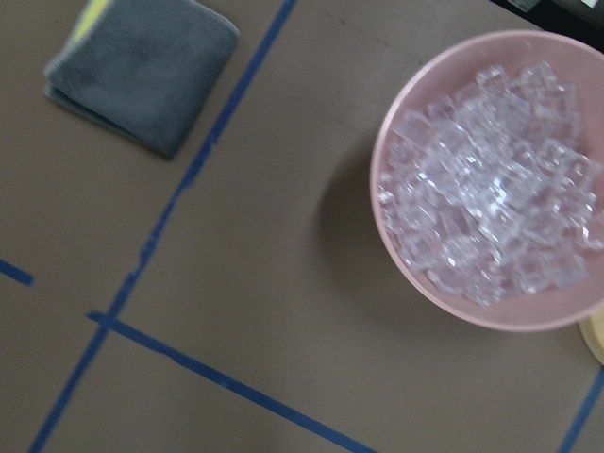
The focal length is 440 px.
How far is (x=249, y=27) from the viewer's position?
38.2cm

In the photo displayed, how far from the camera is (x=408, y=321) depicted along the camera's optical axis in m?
0.376

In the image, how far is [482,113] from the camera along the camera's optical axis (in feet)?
1.119

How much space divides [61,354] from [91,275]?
70mm

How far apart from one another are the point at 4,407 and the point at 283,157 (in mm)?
315

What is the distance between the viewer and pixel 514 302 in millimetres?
312

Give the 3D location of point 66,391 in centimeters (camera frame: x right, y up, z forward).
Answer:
(-19.8, -13.9, 36.5)

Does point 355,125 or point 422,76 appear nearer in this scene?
point 422,76

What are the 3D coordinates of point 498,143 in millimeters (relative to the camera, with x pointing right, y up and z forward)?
(153, 63, 341)

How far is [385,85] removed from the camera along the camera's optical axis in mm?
384

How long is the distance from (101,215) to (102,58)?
0.131m

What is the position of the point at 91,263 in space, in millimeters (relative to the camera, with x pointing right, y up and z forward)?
(-179, -33, 369)

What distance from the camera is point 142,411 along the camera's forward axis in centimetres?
36.6

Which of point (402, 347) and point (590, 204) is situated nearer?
point (590, 204)

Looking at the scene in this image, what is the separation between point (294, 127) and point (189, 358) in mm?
217

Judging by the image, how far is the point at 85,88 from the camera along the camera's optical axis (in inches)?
14.07

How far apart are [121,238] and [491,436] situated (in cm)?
36.0

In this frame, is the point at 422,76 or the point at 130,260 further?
the point at 130,260

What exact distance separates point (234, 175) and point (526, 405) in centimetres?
32.1

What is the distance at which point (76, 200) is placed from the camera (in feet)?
1.217

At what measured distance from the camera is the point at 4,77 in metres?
0.374
